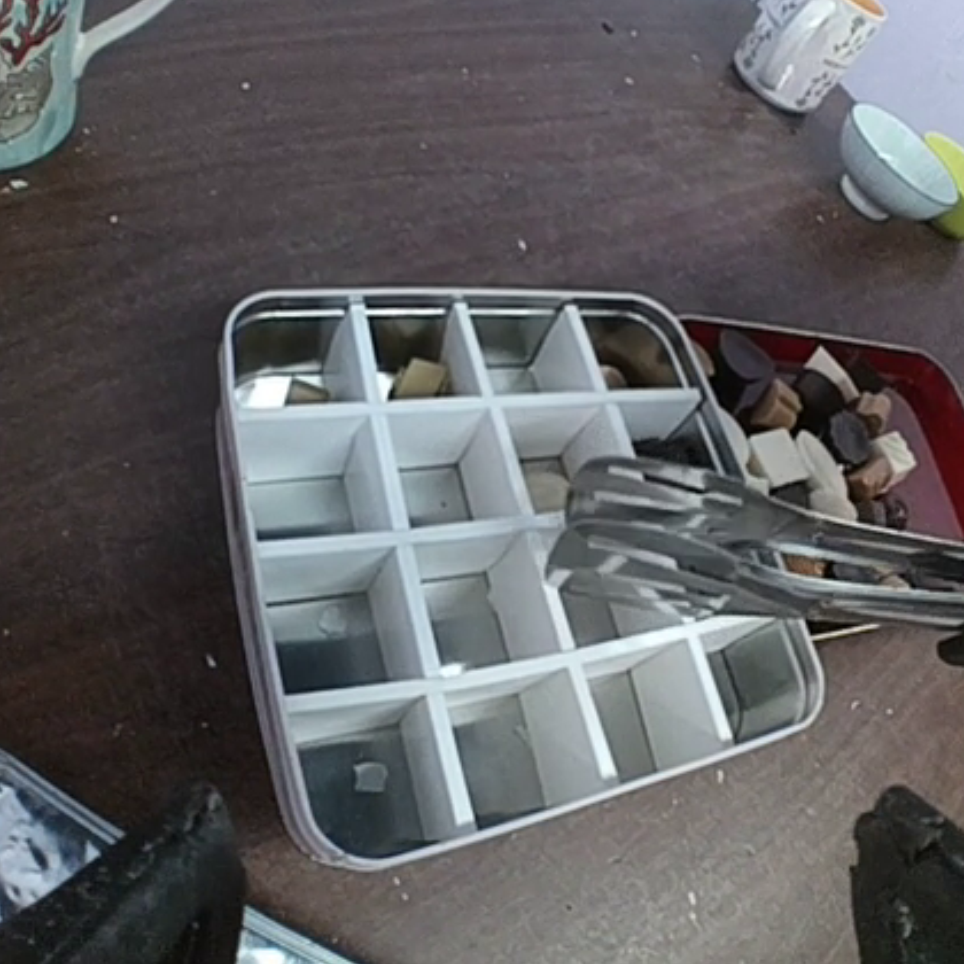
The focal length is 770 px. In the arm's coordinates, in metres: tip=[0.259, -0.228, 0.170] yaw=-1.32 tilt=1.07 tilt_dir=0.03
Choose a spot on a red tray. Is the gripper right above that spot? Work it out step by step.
Red tray: at (951, 496)
Spot straight below the gripper: (393, 863)
Error right in the image ≈ 0.334 m
Error up in the image ≈ 0.210 m
Image right, in the arm's axes = (cos(yaw), sin(yaw)) = (cos(-1.32), sin(-1.32)) = (0.248, -0.969)
Image up, in the arm's axes = (-sin(yaw), cos(yaw)) = (0.969, 0.248)
Move = error right · image right + error up · image up = 0.334 · (0.248, -0.969) + 0.210 · (0.969, 0.248) = (0.286, -0.272) m
New position = tip + move = (0.259, -0.228) + (0.286, -0.272) = (0.545, -0.500) m
Distance to move = √(0.286² + (-0.272)²) = 0.395 m
Lined up (within 0.02 m)? 0.395 ≥ 0.02, so no
